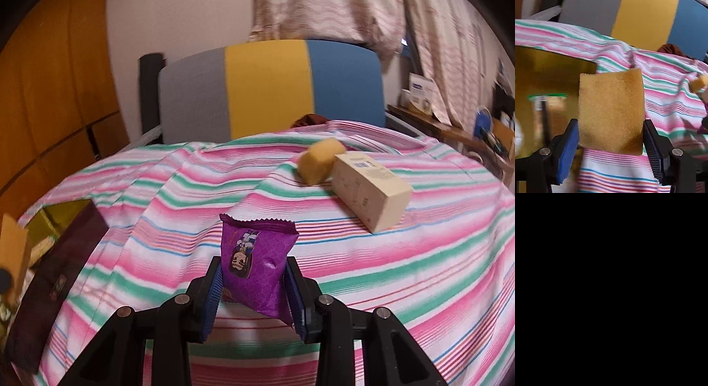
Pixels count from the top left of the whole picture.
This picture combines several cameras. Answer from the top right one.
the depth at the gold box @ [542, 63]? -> That's 27.9 centimeters.
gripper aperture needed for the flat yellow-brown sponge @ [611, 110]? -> Maybe 5.8 centimeters.
